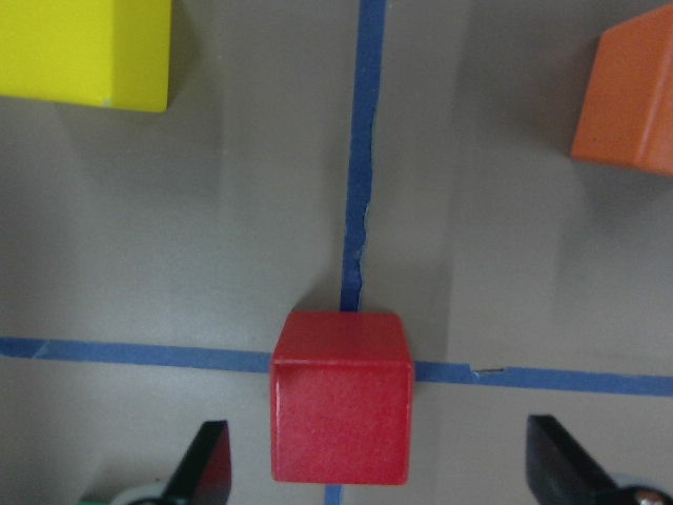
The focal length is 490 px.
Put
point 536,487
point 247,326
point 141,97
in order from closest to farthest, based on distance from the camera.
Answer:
1. point 536,487
2. point 141,97
3. point 247,326

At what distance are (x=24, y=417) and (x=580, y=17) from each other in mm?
294

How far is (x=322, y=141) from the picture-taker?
0.642 ft

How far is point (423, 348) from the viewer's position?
0.215 m

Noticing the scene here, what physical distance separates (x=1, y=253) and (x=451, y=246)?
193 mm

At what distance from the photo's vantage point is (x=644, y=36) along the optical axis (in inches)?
5.96

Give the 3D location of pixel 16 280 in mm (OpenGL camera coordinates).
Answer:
(-141, -12, -213)

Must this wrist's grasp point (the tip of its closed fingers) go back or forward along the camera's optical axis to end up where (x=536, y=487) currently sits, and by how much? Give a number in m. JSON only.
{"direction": "back", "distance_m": 0.021}

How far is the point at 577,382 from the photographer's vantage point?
21.6 centimetres

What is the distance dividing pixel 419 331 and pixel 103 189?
5.75 inches

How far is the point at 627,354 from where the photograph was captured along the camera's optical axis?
0.213 m

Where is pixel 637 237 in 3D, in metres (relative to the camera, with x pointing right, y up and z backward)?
(0.123, 0.006, -0.201)

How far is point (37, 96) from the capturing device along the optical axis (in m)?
0.149

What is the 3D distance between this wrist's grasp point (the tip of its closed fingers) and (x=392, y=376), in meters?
0.018

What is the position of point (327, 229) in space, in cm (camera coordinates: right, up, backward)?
(-0.5, 0.9, -20.4)

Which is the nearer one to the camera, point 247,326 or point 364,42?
point 364,42

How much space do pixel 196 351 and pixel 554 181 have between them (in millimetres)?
169

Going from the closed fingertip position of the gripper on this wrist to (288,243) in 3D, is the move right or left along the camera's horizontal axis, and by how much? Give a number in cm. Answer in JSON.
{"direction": "left", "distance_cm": 3.3}

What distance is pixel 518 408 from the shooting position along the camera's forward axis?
0.723ft

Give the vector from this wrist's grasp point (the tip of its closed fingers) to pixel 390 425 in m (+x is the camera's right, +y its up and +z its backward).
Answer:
(0.006, -0.002, -0.010)

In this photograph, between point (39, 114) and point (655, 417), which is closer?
point (39, 114)

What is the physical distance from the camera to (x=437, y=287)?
208mm

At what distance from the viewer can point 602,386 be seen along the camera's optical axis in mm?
217

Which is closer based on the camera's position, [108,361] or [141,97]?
[141,97]

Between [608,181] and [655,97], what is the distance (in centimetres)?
5.7

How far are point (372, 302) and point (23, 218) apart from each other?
153 mm

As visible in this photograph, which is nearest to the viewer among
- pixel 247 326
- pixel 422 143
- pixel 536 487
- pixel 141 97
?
pixel 536 487
